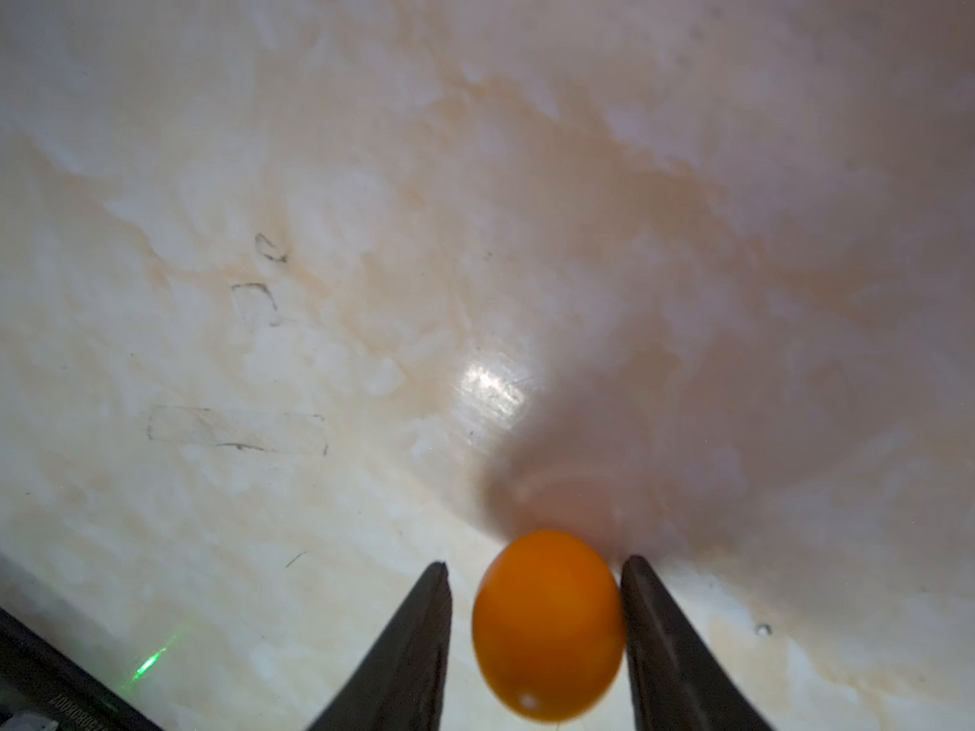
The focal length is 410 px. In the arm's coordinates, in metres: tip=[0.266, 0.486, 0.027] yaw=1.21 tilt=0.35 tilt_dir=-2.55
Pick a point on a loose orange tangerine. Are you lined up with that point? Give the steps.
Loose orange tangerine: pixel (549, 625)
Where the gripper would land: (532, 583)
Error right in the image ≈ 0.008 m
Error up in the image ≈ 0.005 m (as if seen from straight overhead; perspective puts the point's pixel below the landing spot)
Image right, in the arm's axes = (cos(yaw), sin(yaw)) = (cos(1.21), sin(1.21)) = (0.353, 0.936)
Image up, in the arm's axes = (-sin(yaw), cos(yaw)) = (-0.936, 0.353)
Move = error right × image right + error up × image up = 0.008 × (0.353, 0.936) + 0.005 × (-0.936, 0.353) = (-0.002, 0.009) m
New position = tip + move = (0.266, 0.486) + (-0.002, 0.009) = (0.264, 0.495) m
Length of the move = √((-0.002)² + 0.009²) = 0.009 m
Lined up (within 0.02 m)? 0.009 < 0.02, so yes
